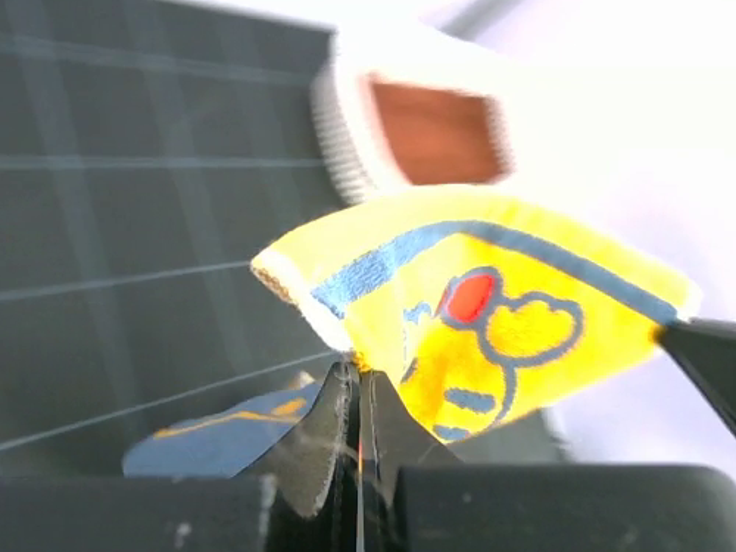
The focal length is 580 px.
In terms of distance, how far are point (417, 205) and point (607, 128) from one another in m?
0.708

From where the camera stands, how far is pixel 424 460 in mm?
83

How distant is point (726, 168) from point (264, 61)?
1.873 feet

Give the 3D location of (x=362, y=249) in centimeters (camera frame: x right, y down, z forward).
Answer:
(-0.1, -0.7, 15.9)

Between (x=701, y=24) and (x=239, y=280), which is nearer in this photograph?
(x=239, y=280)

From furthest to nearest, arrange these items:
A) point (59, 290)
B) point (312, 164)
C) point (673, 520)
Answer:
point (312, 164), point (59, 290), point (673, 520)

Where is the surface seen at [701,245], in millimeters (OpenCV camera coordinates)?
(427, -39, 734)

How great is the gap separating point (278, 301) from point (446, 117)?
410mm

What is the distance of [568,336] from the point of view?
0.259 meters

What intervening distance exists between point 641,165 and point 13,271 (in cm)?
73.1

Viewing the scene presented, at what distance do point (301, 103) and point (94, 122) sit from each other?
25.0cm

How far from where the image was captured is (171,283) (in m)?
0.521

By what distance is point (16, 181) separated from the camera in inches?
18.29

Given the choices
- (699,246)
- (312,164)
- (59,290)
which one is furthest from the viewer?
(699,246)

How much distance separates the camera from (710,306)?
2.418ft

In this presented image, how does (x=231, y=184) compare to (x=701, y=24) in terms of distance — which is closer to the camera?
(x=231, y=184)

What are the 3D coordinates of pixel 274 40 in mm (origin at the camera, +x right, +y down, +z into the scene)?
(-112, -281, 703)

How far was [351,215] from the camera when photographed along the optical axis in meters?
0.168

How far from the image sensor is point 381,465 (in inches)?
3.16

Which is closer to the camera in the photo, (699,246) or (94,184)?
(94,184)

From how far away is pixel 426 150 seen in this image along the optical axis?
792mm

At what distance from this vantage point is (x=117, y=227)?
50.5cm

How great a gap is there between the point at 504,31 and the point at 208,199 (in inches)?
21.95
